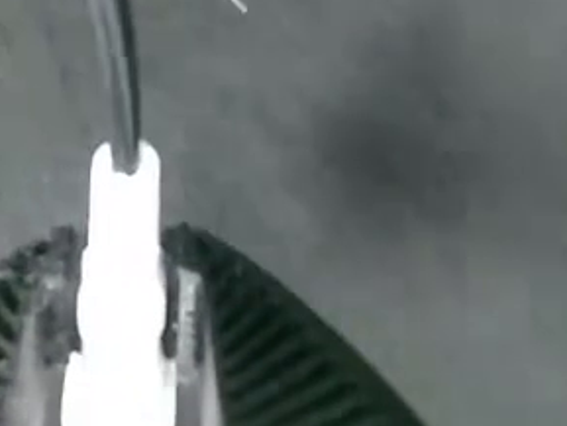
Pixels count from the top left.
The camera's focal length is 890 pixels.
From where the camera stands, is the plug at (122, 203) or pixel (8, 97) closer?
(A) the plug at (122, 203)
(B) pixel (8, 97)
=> (A)
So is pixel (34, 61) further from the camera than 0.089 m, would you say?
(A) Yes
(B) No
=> (A)
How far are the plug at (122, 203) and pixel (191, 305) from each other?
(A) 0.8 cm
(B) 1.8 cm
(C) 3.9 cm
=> (B)
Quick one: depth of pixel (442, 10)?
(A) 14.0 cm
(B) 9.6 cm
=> (A)
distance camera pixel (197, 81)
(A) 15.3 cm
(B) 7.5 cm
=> (A)
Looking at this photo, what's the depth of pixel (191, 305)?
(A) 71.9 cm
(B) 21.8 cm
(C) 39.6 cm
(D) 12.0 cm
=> (D)
